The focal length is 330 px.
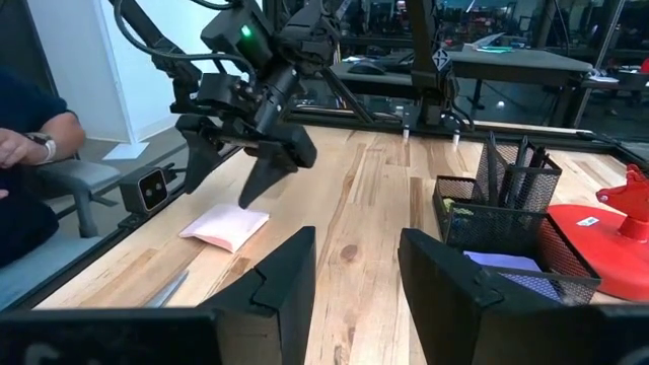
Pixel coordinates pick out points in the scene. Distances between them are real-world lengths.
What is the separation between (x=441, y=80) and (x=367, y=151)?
22.3cm

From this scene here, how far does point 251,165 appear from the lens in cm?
55.5

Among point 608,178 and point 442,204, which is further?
point 608,178

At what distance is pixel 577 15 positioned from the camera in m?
3.09

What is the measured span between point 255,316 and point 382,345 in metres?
0.25

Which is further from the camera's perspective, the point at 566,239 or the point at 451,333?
the point at 566,239

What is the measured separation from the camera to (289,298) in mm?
64

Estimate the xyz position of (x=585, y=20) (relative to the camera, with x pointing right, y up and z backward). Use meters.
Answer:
(2.424, 1.548, -3.099)

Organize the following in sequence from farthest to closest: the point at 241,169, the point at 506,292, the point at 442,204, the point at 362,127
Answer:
the point at 362,127
the point at 241,169
the point at 442,204
the point at 506,292

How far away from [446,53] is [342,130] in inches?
10.49

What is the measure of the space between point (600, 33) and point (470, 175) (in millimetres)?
3826

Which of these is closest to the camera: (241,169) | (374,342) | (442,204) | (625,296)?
(374,342)

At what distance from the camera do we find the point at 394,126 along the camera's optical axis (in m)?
0.73

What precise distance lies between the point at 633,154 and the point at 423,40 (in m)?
0.47

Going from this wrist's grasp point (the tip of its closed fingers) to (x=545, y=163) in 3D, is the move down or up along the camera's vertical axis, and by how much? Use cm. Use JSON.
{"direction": "up", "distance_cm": 4.0}

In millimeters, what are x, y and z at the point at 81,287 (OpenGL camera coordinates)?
(-231, -96, -301)

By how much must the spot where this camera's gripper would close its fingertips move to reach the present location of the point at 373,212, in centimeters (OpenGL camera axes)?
(4.7, -2.0, -32.8)

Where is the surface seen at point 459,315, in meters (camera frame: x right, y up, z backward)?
(0.026, -0.027, -0.066)

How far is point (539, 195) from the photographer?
0.34 meters

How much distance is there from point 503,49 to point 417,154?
0.92m

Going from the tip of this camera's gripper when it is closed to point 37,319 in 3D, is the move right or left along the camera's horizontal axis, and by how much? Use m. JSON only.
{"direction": "left", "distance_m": 0.042}

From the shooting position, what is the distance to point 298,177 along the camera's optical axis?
20.46 inches

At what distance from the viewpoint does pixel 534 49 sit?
4.359ft

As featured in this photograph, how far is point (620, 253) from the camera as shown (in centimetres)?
33.4

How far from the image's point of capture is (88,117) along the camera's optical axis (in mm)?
2745

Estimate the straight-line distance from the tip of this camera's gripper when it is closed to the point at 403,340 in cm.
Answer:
19.5

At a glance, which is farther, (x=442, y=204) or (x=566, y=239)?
(x=442, y=204)
